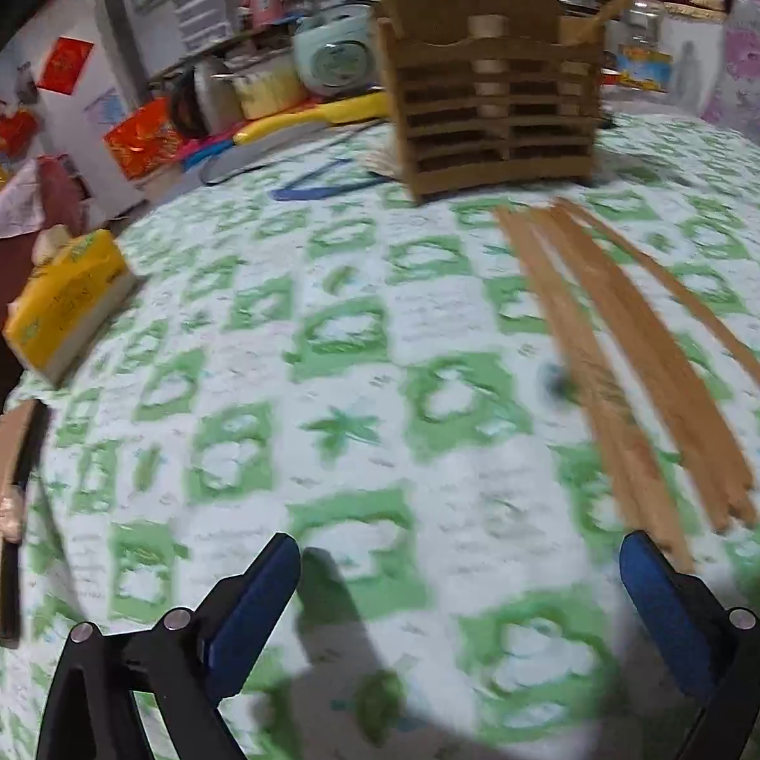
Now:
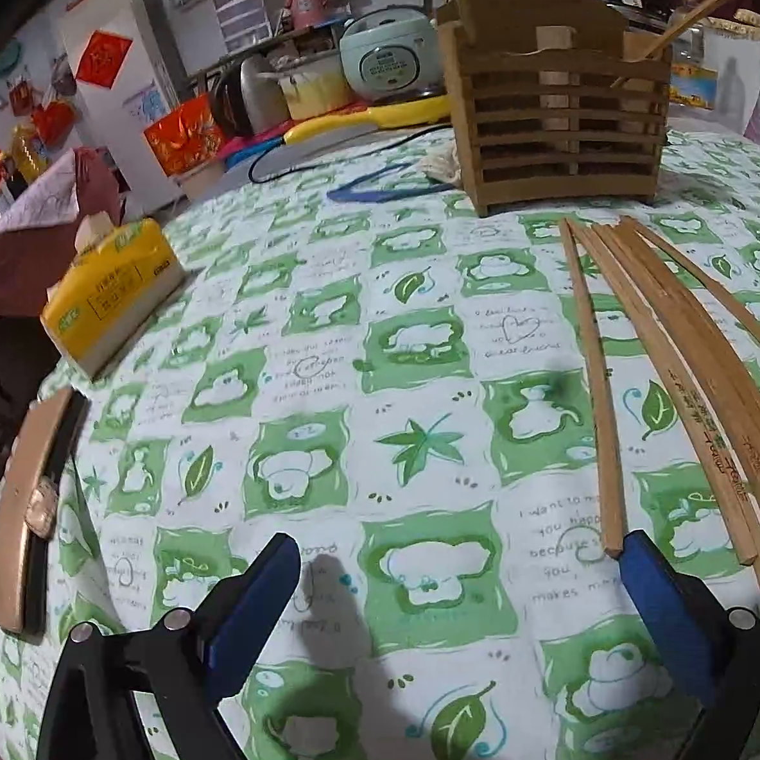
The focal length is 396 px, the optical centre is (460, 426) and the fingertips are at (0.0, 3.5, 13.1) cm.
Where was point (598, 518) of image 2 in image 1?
[510, 492]
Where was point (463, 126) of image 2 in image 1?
[395, 118]
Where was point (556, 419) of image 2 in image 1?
[471, 398]
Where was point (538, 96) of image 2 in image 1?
[470, 85]
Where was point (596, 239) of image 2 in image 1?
[525, 221]
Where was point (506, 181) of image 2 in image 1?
[440, 171]
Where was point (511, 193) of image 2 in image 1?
[445, 182]
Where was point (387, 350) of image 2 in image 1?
[312, 341]
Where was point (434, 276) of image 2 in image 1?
[362, 268]
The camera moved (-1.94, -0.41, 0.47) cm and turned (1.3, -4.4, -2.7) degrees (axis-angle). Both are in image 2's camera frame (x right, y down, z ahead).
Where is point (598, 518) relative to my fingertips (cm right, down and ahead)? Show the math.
In image 1: (510, 492)
Lens distortion: too large to triangulate
Estimated depth ~ 11.8 cm
Right of the camera ~ 4.4 cm
Down from the camera ~ 2.9 cm
Offset = (right, down, depth) - fingertips = (4.4, 2.9, 11.8) - (0.0, 3.5, 13.1) = (4.4, -0.6, -1.3) cm
Would the fingertips close on that exact spot? maybe
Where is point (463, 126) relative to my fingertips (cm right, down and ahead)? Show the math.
In image 1: (395, 118)
Lens distortion: too large to triangulate
Estimated depth ~ 19.6 cm
Right of the camera ~ 0.2 cm
Down from the camera ~ -18.8 cm
Offset = (right, down, depth) - fingertips = (0.2, -18.8, 19.6) - (0.0, 3.5, 13.1) = (0.2, -22.3, 6.5) cm
Would the fingertips close on that exact spot? no
